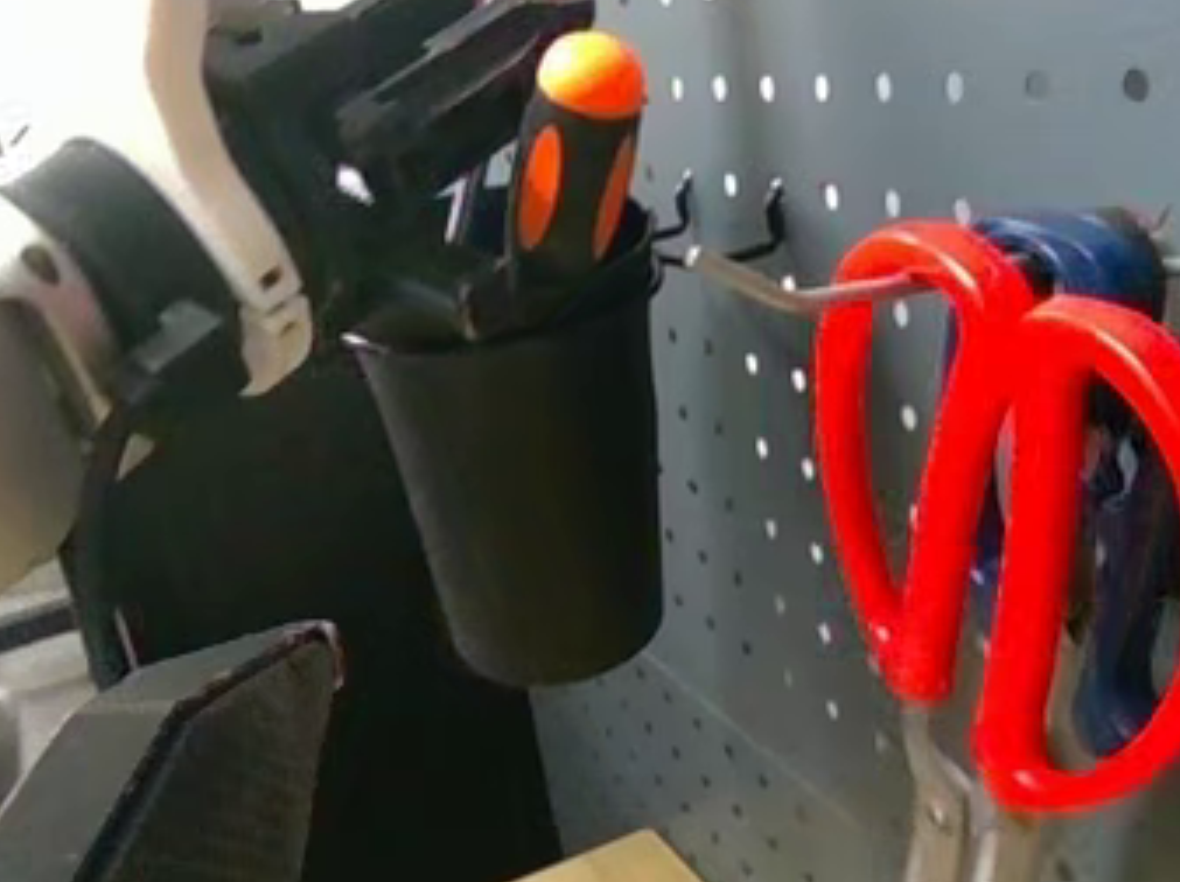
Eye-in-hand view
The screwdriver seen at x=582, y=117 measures 23 millimetres across.
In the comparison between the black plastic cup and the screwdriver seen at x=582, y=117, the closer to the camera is the screwdriver.
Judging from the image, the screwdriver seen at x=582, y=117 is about 50 millimetres long.
